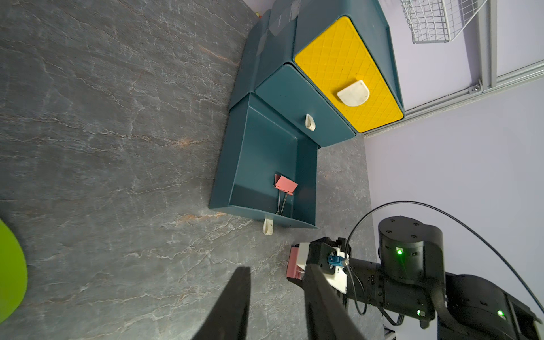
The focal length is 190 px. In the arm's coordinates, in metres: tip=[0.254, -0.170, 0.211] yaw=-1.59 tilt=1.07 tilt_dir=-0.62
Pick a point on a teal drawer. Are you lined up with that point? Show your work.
Teal drawer: pixel (288, 92)
Where the gripper would land if lowered straight down: (155, 255)
Gap right in the picture ≈ 0.099 m
Gap up in the picture ≈ 0.203 m
Picture right, in the arm's axes = (cos(yaw), sin(yaw)) = (cos(-1.59), sin(-1.59)) = (-0.019, -1.000)
Picture up, in the arm's axes = (-sin(yaw), cos(yaw)) = (1.000, -0.019)
Move = gap right × picture right + gap up × picture up = 0.099 × (-0.019, -1.000) + 0.203 × (1.000, -0.019) = (0.201, -0.103) m
New position = tip + move = (0.254, -0.170) + (0.201, -0.103) = (0.455, -0.273) m
Distance to move = √(0.201² + (-0.103)²) = 0.226 m
Lined up (within 0.02 m)? 0.226 ≥ 0.02, so no
